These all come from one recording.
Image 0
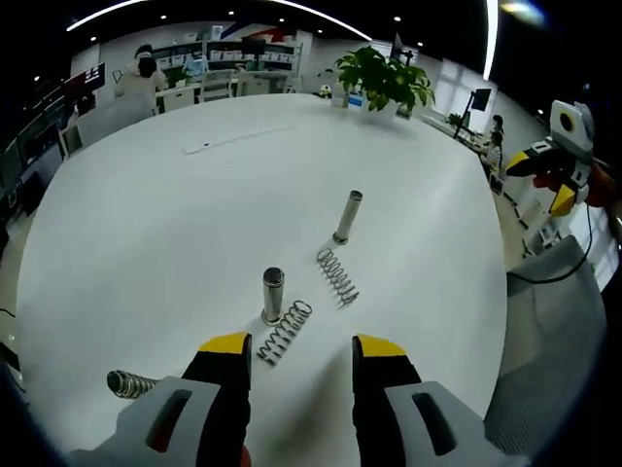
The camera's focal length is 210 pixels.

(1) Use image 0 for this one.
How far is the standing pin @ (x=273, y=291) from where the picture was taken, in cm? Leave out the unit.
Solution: 10.8
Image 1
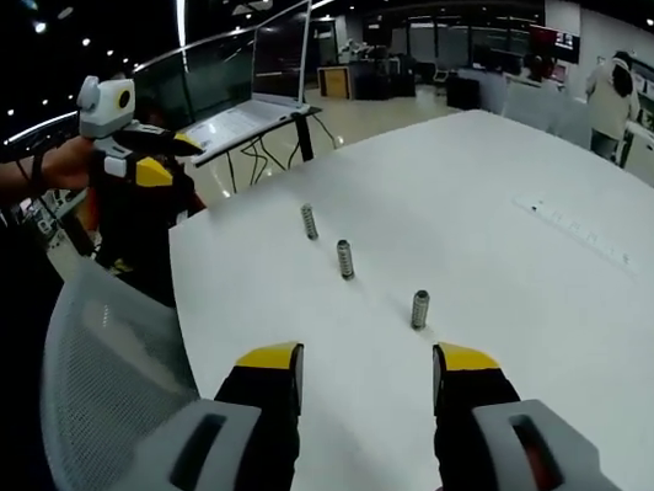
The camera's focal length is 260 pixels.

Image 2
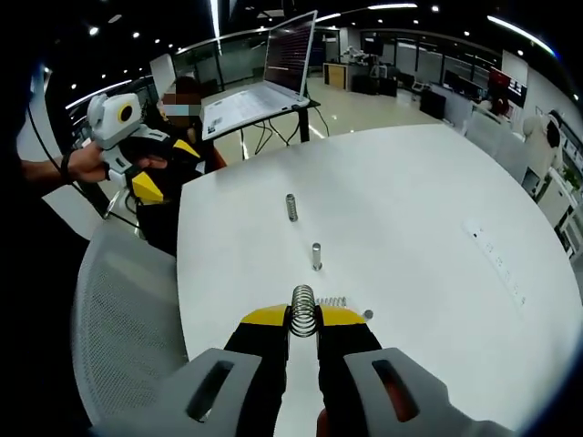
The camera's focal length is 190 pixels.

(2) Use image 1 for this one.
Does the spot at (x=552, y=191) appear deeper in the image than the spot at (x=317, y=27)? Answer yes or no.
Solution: no
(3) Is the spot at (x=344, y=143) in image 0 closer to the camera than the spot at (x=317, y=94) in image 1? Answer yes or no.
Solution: yes
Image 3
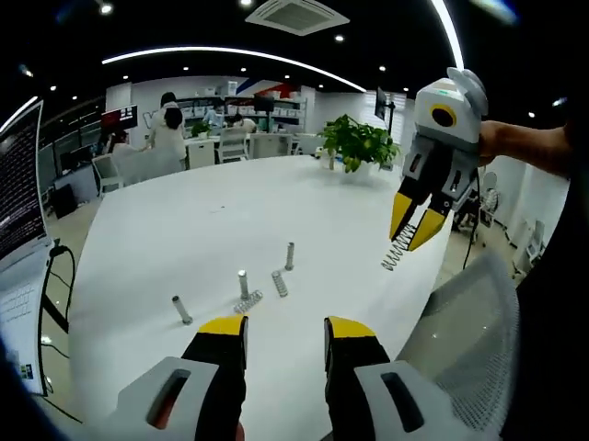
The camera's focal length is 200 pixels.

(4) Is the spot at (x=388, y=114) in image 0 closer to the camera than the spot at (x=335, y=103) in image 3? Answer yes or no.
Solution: yes
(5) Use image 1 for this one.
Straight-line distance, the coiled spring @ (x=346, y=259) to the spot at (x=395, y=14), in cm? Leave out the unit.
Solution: 626.3
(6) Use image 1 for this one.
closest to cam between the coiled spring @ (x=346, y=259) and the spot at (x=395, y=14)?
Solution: coiled spring @ (x=346, y=259)
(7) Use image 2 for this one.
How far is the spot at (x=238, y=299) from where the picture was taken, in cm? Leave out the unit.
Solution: 26.4
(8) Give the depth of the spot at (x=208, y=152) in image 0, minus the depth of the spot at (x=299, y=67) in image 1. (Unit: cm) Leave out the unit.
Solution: -10.7
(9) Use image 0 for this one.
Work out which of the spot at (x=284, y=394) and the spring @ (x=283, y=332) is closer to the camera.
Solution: spot at (x=284, y=394)
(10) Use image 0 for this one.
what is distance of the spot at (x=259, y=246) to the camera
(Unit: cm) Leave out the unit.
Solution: 19.3
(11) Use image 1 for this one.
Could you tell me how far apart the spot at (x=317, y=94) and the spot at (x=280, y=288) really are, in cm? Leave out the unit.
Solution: 594.9
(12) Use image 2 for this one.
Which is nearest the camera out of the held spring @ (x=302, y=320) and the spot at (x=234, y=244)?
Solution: held spring @ (x=302, y=320)
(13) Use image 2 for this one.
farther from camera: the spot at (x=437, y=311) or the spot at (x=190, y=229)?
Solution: spot at (x=190, y=229)
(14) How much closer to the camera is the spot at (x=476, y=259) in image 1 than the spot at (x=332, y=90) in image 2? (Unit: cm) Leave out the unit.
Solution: 369.2
